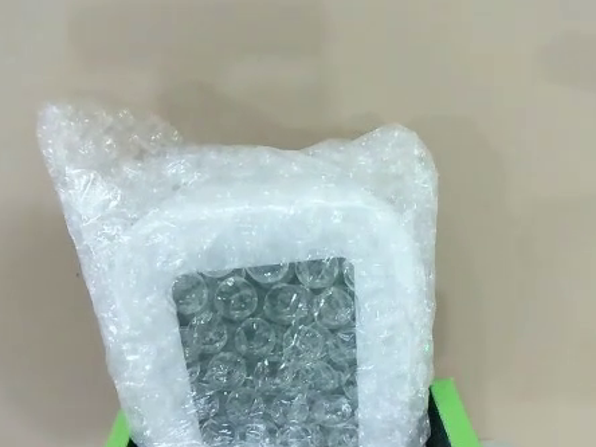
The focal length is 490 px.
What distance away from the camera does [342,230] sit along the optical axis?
10.2cm

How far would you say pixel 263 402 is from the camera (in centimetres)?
10.9

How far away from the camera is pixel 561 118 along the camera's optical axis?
167 mm

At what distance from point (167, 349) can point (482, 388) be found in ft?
0.472

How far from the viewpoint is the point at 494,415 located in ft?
0.636

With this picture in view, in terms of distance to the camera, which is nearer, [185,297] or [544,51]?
[185,297]

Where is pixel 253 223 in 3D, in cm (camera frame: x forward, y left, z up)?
(10.0, 0.9, 0.0)

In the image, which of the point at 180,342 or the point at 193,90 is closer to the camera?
the point at 180,342

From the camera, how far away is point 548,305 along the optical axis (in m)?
0.184

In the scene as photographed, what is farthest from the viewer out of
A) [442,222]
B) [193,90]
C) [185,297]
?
[442,222]

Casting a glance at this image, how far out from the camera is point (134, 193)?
10.1 cm

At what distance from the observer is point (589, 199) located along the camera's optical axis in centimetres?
17.6

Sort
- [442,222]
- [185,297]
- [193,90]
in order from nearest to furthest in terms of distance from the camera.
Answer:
[185,297], [193,90], [442,222]

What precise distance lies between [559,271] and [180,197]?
157 millimetres

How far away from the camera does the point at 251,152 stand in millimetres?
114

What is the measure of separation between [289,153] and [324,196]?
0.019 metres

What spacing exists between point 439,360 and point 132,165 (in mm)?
138

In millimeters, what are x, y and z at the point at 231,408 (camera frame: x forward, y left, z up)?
(108, 16, -43)

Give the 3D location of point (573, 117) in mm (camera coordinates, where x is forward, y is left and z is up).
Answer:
(167, -107, 43)

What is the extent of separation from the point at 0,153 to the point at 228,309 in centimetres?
10.2

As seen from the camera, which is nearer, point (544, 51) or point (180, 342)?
point (180, 342)

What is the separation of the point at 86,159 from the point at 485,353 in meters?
0.163

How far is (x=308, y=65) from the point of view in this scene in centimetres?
15.0
